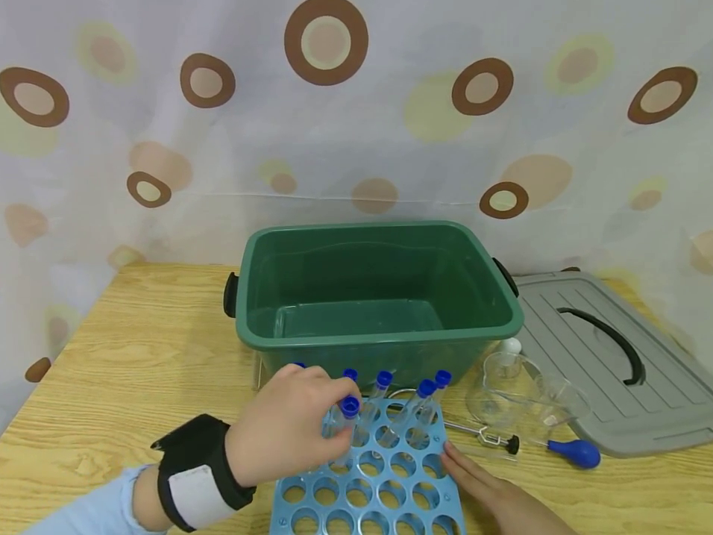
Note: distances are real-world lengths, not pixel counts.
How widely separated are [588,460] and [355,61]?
1.996 feet

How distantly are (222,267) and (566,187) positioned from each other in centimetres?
62.1

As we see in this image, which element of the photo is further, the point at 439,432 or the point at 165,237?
the point at 165,237

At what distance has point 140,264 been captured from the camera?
708 mm

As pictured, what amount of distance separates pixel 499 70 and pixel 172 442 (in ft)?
1.842

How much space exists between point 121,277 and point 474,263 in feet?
2.098

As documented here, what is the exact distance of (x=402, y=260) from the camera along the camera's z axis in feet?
2.020

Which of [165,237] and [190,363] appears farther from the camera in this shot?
[165,237]

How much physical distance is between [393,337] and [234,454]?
0.683 ft

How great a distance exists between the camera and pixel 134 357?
555 millimetres

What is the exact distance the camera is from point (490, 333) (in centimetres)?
42.3

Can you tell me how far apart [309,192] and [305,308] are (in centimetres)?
22.4

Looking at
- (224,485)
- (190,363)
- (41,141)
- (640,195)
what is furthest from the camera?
(640,195)

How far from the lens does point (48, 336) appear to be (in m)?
0.556

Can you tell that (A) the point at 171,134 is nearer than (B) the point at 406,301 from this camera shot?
Yes

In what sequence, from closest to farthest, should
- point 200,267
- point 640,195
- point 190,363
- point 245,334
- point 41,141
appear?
point 245,334 → point 41,141 → point 190,363 → point 640,195 → point 200,267

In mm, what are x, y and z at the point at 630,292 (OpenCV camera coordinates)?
(493, 50, 723)

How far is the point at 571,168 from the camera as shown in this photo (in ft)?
1.909

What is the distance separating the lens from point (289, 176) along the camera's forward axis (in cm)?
58.2

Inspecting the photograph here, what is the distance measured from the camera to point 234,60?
0.453m

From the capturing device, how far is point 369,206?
628 millimetres

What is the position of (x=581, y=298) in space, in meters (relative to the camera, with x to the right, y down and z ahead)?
(0.398, 0.062, 0.702)

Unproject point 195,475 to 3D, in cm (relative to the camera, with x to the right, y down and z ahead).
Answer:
(-11.0, 15.8, 24.1)
